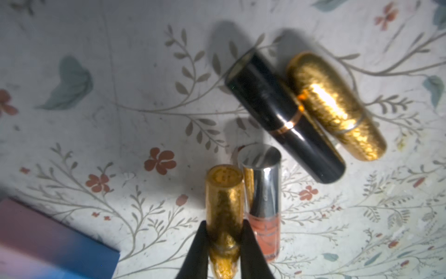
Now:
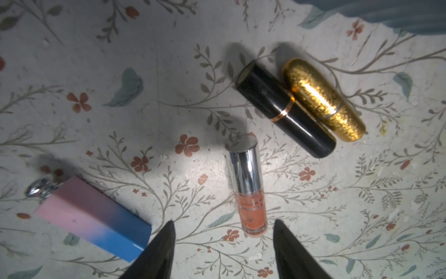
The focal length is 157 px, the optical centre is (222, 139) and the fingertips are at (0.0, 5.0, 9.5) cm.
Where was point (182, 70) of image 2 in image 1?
[148, 62]
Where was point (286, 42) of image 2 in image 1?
[294, 29]
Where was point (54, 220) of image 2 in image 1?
out of view
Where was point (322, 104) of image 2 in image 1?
[337, 117]
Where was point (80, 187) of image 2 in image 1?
[18, 215]
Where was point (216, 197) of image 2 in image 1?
[199, 219]
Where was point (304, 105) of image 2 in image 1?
[313, 116]
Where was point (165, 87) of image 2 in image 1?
[125, 85]
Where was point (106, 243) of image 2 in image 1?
out of view
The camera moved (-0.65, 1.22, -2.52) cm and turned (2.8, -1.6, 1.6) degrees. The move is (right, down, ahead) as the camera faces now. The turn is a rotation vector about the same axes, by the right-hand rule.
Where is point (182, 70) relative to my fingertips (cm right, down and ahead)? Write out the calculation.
Same point in image 1: (148, 62)
Lens distortion: small
Corrected for the turn = (148, 62) rotated by (-2.8, 1.6, -1.6) degrees = (153, 74)
Parallax in x = 153 − 182 = -29 px
Pixels from centre = 153 − 222 = -69 px
Depth = (focal length × move right − pixels from centre × move ahead) ÷ parallax = (157 × (-0.65) − (-69) × (-2.52)) ÷ (-29) = (-102.05 − 173.88) ÷ (-29) = -275.93 ÷ (-29) = 9.5 cm
Right of the camera ≈ -2.4 cm
Down from the camera ≈ -3.9 cm
From the fingertips = (right, down, depth) − fingertips = (-2.4, -3.9, 9.5) − (0.0, 5.0, 9.5) = (-2.4, -8.9, 0.0) cm
Is that point where the fingertips would close? no
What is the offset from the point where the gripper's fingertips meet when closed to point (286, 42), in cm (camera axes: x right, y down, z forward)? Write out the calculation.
Same point in image 1: (294, 29)
Lens distortion: small
Corrected for the turn = (294, 29) rotated by (-2.8, 1.6, -1.6) degrees = (294, 37)
Parallax in x = 294 − 286 = 8 px, too small to triangulate
Estimated depth ≈ 9.8 cm
Right of the camera ≈ 4.0 cm
Down from the camera ≈ -5.6 cm
From the fingertips = (right, down, depth) − fingertips = (4.0, -5.6, 9.8) − (0.0, 5.0, 9.5) = (4.0, -10.6, 0.3) cm
Is that point where the fingertips would close? no
